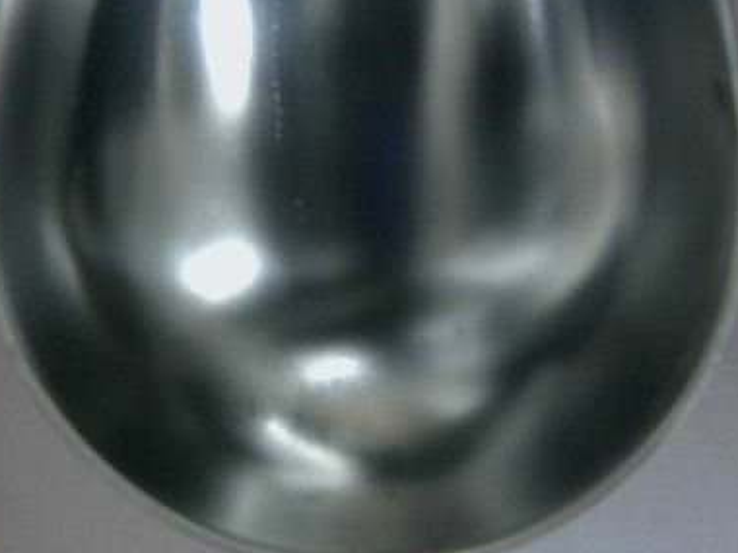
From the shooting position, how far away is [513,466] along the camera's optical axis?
0.416 ft

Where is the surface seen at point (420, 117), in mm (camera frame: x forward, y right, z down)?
(134, 8, -24)

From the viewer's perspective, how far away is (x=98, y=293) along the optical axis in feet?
0.423

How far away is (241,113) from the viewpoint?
13.1cm

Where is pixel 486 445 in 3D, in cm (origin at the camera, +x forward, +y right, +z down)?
(12.7, 1.6, 2.3)

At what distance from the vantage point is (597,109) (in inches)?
5.53

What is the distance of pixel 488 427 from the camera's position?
0.129m

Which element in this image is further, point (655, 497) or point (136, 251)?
point (655, 497)

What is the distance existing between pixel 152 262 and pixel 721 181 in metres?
0.090

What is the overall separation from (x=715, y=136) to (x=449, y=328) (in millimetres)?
55

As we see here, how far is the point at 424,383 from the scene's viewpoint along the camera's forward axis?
0.423ft

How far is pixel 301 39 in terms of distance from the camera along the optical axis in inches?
5.23

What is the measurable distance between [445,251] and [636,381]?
1.36 inches

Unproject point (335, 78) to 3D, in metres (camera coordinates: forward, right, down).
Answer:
(0.133, -0.005, -0.030)

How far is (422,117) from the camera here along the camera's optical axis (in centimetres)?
13.4

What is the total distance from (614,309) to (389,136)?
0.043 m

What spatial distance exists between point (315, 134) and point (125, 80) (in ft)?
0.099

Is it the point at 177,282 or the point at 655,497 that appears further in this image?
the point at 655,497

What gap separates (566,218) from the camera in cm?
13.8

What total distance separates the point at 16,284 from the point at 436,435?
65 millimetres

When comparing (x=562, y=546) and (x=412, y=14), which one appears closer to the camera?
(x=412, y=14)
